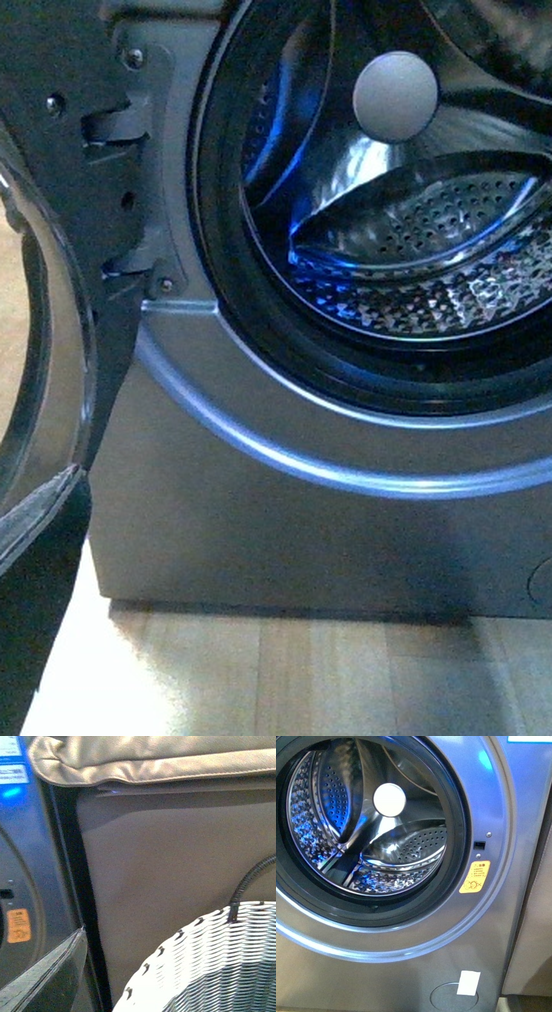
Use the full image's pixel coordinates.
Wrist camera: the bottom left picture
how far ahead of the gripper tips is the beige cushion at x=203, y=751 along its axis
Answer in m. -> 0.250 m
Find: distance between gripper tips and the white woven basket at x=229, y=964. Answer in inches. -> 14.2 in
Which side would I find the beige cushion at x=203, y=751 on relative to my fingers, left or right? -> Right
